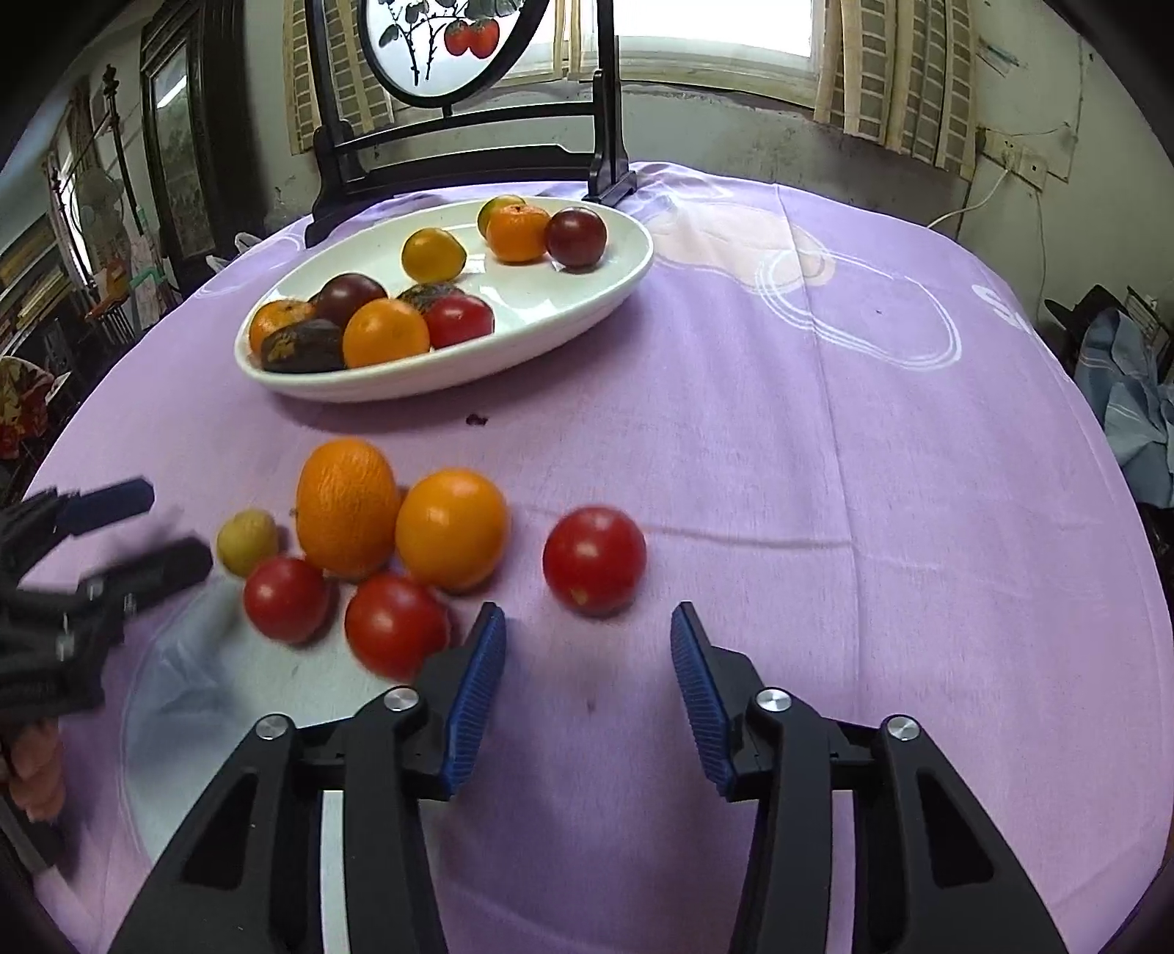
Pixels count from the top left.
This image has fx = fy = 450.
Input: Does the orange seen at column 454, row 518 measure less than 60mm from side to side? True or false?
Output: True
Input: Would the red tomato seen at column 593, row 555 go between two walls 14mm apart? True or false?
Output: False
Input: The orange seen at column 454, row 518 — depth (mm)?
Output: 120mm
